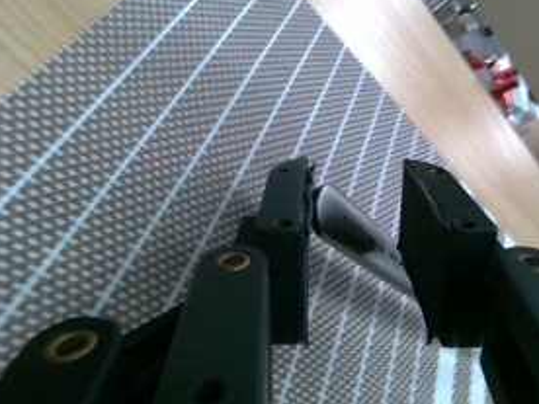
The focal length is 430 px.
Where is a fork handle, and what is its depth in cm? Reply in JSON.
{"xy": [360, 235], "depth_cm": 11.2}
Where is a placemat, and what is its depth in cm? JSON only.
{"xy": [102, 192], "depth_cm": 9.2}
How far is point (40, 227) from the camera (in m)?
0.083
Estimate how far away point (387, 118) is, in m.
0.180
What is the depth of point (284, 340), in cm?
7.7
